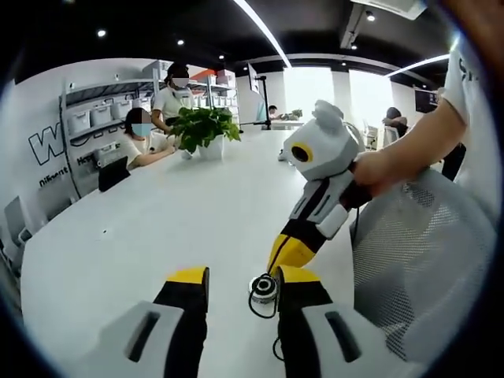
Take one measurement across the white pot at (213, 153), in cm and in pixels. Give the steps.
Actual size ≈ 13.1 cm
Edges: (198, 147), (223, 147)
Size in the image = 223 − 198 = 25 px
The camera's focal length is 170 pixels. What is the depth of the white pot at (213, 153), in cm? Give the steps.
Distance from the camera = focal length × actual size ÷ size in the image = 170 × 13.1 ÷ 25 = 89.1 cm
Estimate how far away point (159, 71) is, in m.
1.91
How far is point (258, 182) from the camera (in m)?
0.55
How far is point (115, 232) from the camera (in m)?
0.34
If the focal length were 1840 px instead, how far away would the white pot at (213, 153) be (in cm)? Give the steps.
Distance from the camera = focal length × actual size ÷ size in the image = 1840 × 13.1 ÷ 25 = 964.2 cm
